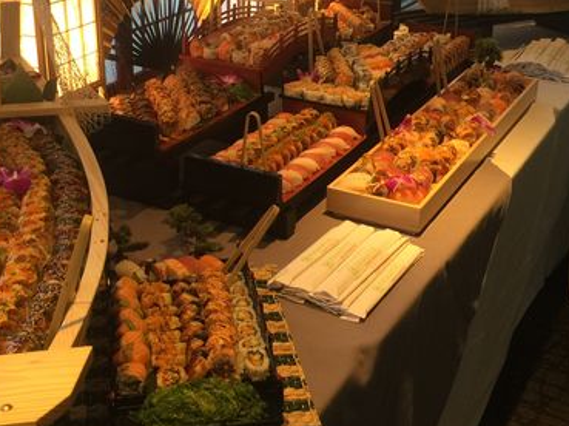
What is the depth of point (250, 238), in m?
1.903
